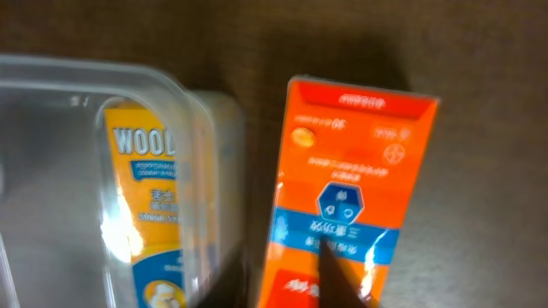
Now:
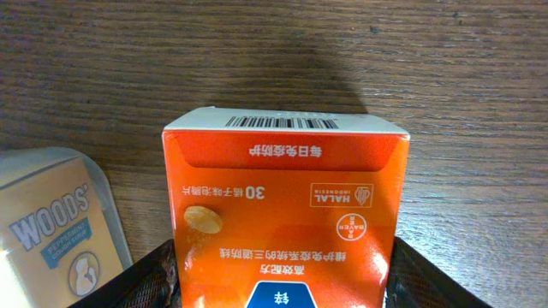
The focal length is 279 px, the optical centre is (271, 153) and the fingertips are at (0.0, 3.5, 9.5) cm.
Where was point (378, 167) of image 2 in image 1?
[417, 117]
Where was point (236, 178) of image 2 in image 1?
[329, 114]
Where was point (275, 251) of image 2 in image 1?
[343, 163]
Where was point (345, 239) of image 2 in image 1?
[389, 160]
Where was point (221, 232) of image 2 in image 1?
[313, 146]
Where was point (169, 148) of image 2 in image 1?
[292, 90]
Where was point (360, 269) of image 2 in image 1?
[396, 182]
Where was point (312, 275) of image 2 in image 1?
[364, 181]
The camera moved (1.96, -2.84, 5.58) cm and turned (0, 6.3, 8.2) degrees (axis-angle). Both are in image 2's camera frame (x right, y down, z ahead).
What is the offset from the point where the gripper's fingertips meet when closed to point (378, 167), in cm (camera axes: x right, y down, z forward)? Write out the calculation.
In image 1: (417, 117)
Lens distortion: small
Without the rotation = (417, 117) rotated by (0, -6.3, -8.2) degrees = (374, 101)
Disparity in y = 101 - 167 = -66 px
Pixels from centre = 101 - 153 = -52 px
Depth = (focal length * move down - pixels from centre * move ahead) / disparity = (279 * (-2.84) - (-52) * 5.58) / (-66) = (-792.36 - (-290.16)) / (-66) = -502.2 / (-66) = 7.6 cm
Right of the camera = (x - centre x) * depth / focal length = (378 - 271) * 7.6 / 279 = 2.9 cm
Down from the camera = (y - centre y) * depth / focal length = (167 - 153) * 7.6 / 279 = 0.4 cm
From the fingertips = (right, down, depth) - fingertips = (2.9, 0.4, 7.6) - (0.0, 3.5, 9.5) = (2.9, -3.1, -1.9) cm
Is that point where the fingertips would close? no
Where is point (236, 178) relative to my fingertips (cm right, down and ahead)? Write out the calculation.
In image 1: (329, 114)
Lens distortion: small
Without the rotation = (329, 114) rotated by (0, -6.3, -8.2) degrees = (292, 109)
Disparity in y = 109 - 178 = -69 px
Pixels from centre = 109 - 153 = -44 px
Depth = (focal length * move down - pixels from centre * move ahead) / disparity = (279 * (-2.84) - (-44) * 5.58) / (-69) = (-792.36 - (-245.52)) / (-69) = -546.84 / (-69) = 7.9 cm
Right of the camera = (x - centre x) * depth / focal length = (236 - 271) * 7.9 / 279 = -1.0 cm
Down from the camera = (y - centre y) * depth / focal length = (178 - 153) * 7.9 / 279 = 0.7 cm
From the fingertips = (right, down, depth) - fingertips = (-1.0, 0.7, 7.9) - (0.0, 3.5, 9.5) = (-1.0, -2.8, -1.6) cm
Is that point where the fingertips would close? no
